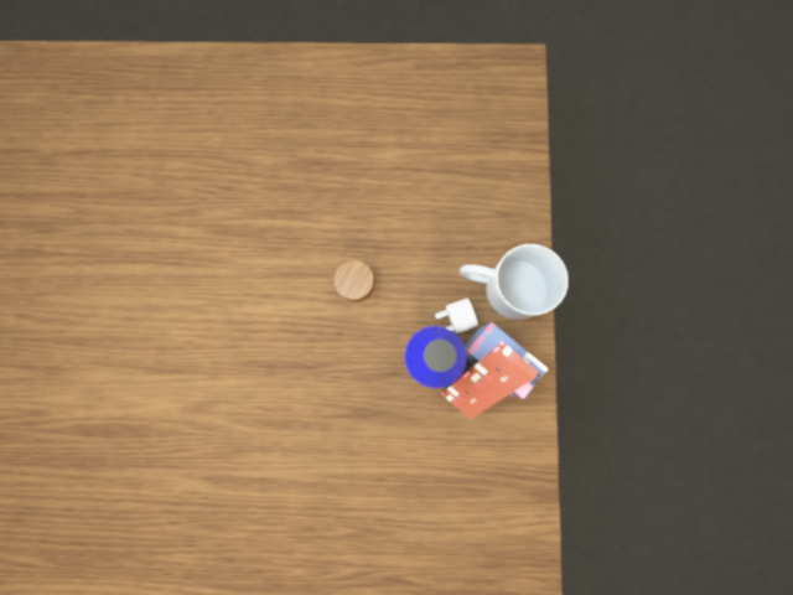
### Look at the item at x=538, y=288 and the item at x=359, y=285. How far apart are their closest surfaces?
11.6 centimetres

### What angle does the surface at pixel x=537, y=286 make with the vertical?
90 degrees

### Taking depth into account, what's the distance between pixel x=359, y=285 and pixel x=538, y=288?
24.7 centimetres

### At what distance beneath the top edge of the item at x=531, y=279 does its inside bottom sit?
7.3 centimetres

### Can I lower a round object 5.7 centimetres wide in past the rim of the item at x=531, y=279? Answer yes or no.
Yes

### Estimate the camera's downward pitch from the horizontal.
81 degrees

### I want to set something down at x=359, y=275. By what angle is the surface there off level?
0 degrees

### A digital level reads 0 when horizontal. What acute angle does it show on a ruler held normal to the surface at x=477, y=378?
29 degrees

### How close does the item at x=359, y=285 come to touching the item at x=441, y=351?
8.7 centimetres

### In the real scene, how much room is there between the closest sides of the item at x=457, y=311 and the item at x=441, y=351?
0.5 centimetres

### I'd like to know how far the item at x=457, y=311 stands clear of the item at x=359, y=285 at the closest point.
9.3 centimetres

